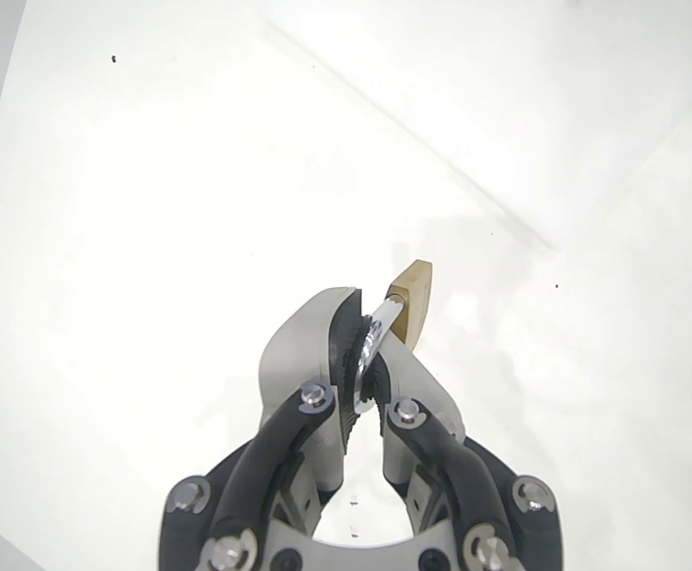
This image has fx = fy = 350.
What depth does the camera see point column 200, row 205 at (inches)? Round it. 9
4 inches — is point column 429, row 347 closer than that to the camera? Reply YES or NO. NO
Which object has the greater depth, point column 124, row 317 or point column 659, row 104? point column 124, row 317
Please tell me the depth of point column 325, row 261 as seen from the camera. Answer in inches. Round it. 8
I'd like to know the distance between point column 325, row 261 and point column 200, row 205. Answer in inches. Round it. 3
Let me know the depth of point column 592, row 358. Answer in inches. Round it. 7
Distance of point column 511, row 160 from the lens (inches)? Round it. 7
